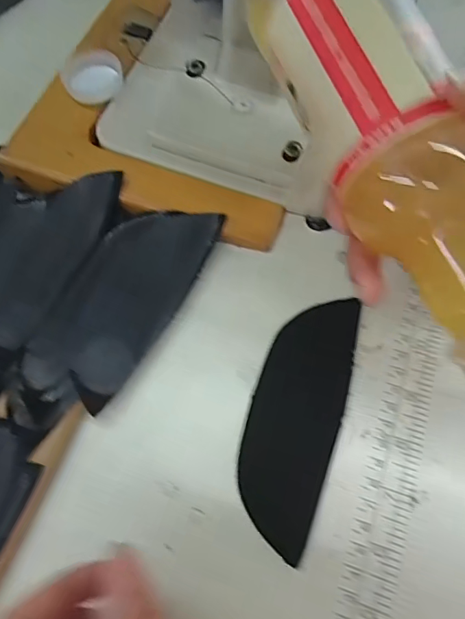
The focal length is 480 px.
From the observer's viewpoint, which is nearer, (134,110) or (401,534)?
(401,534)

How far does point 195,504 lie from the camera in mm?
235

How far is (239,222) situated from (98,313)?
101mm

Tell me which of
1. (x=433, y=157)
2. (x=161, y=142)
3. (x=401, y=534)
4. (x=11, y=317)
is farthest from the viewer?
(x=161, y=142)

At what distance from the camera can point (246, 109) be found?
32.0cm

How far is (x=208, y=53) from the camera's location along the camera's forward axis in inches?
13.26

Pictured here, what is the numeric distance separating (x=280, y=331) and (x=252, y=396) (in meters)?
0.041

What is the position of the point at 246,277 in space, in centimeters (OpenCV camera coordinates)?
(0.8, -1.9, 28.8)

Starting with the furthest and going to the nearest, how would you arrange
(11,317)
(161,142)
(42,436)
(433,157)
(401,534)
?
(161,142) → (11,317) → (42,436) → (401,534) → (433,157)

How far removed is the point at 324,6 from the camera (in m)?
0.187

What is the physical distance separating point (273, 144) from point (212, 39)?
10.3 cm

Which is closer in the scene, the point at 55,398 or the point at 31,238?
the point at 55,398

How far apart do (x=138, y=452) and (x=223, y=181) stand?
0.571 feet

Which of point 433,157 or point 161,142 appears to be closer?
point 433,157

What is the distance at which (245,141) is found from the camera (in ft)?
1.018

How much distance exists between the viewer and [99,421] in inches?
9.81

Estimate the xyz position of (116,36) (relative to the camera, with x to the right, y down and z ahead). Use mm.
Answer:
(-87, -205, 358)

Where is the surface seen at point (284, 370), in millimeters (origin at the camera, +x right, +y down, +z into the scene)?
(29, 33, 261)

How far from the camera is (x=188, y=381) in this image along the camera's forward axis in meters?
0.258

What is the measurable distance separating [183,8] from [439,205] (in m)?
0.281

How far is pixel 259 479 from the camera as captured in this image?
0.238 metres

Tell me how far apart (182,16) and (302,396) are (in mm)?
296

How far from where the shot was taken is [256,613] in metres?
0.212
